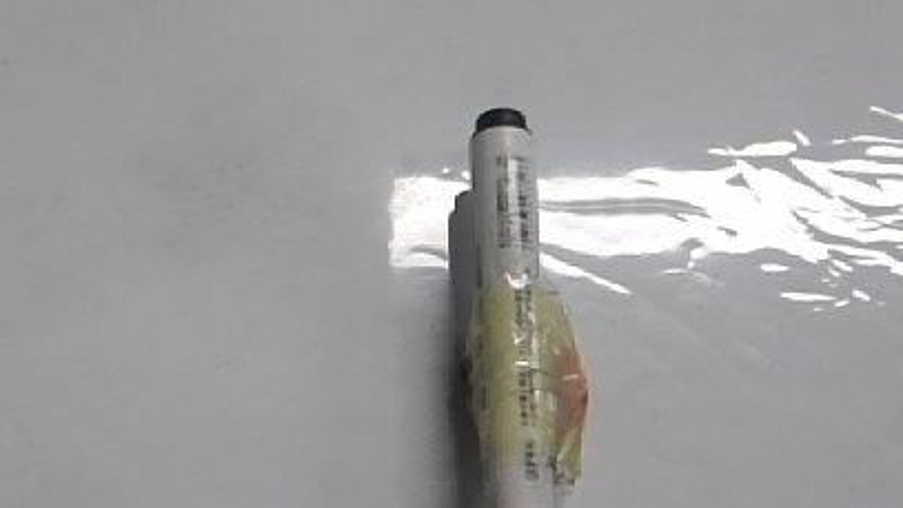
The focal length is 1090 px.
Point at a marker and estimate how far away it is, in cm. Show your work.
Location: (526, 382)
Edges: (469, 385), (581, 367)
Size in pixels = √((581 - 469)² + (385 - 367)²) = 113 px
Actual size ≈ 2.8 cm
Distance from the camera = focal length × actual size / size in pixels = 1090 × 2.8 / 113 = 27.0 cm
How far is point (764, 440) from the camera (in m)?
0.27
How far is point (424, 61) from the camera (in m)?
0.31
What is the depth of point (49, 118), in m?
0.30
